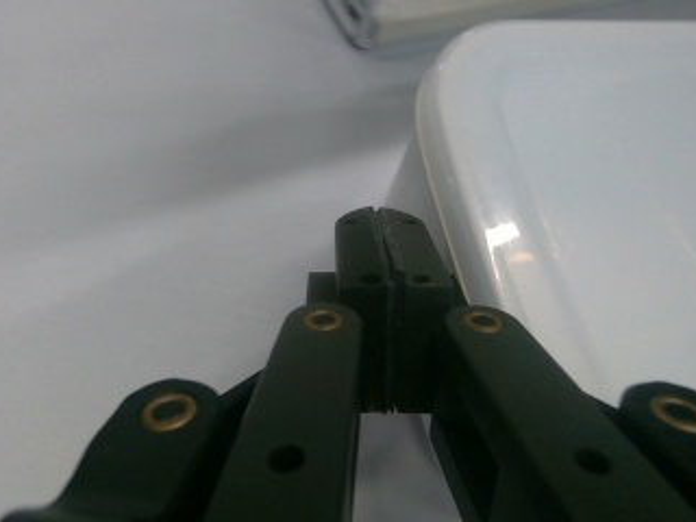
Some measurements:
line length the pale grey-white tabletop near (103, 183) to the spot at (166, 286) ... 3.7 centimetres
